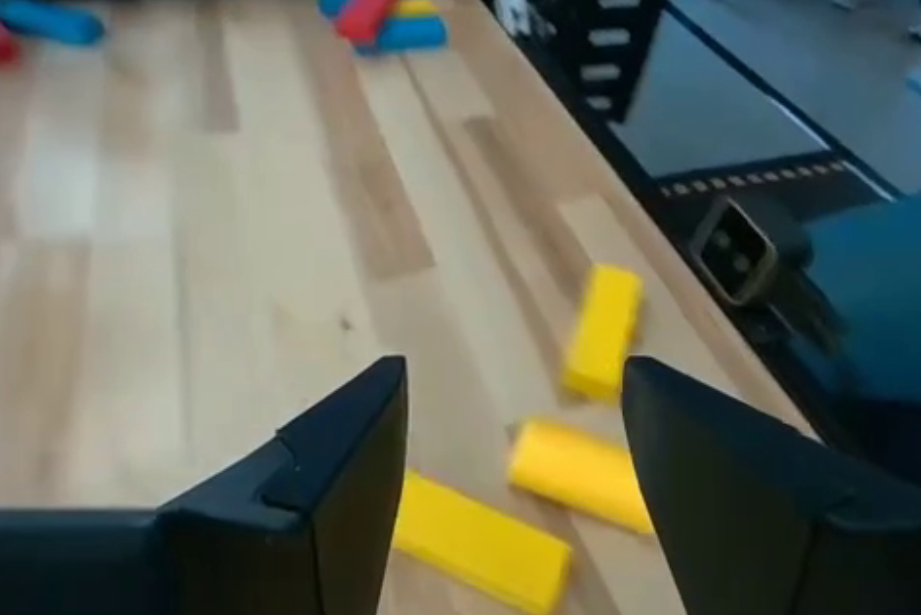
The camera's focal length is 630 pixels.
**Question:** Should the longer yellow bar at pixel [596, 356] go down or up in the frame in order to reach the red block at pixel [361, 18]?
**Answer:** up

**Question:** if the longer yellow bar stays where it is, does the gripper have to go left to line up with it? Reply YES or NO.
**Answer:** NO

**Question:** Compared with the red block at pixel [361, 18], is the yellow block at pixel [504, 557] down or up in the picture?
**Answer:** down

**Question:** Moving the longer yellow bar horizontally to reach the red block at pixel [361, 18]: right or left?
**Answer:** left

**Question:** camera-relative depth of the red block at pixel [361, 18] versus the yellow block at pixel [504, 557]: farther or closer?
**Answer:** farther

